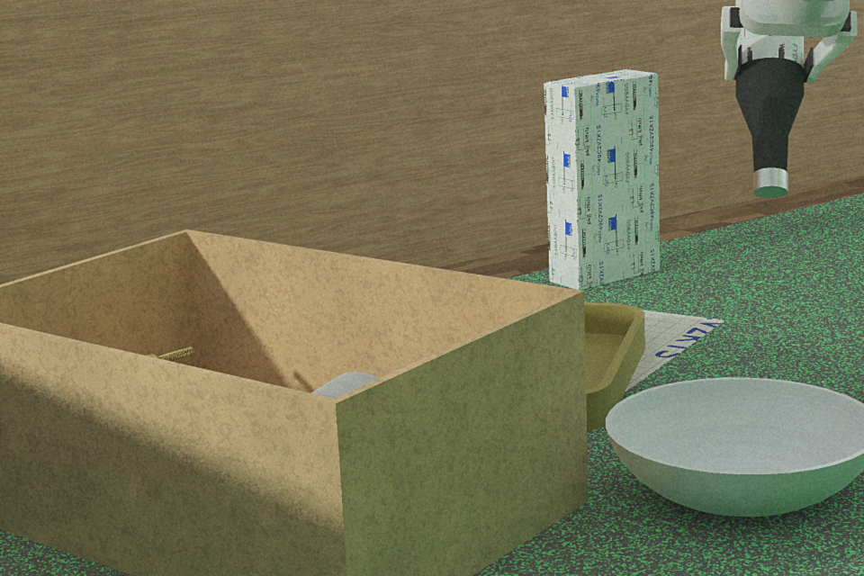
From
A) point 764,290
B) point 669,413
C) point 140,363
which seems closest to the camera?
point 140,363

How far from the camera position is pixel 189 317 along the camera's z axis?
103.4 cm

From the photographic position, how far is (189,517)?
779 millimetres

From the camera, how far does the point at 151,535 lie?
2.627 feet

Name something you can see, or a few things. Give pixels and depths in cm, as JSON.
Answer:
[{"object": "bowl", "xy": [740, 443], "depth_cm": 92.7}]

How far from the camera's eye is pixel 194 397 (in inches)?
29.70

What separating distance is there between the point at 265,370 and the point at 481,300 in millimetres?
185

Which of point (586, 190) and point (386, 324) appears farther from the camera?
point (586, 190)

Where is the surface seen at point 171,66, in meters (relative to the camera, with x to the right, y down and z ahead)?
(-0.635, -0.541, 3.919)

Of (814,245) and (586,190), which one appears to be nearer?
(586,190)

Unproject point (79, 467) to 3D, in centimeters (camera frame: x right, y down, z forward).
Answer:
(-18.1, 9.2, 82.4)

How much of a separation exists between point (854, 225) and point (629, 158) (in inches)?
10.92

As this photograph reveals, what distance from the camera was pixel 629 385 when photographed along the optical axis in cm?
105.9

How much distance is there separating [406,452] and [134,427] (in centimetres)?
14.1

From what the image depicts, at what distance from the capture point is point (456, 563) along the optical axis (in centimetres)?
78.8

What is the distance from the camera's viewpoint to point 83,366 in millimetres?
801

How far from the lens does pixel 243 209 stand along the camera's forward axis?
4106mm

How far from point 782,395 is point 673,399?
6.3 centimetres
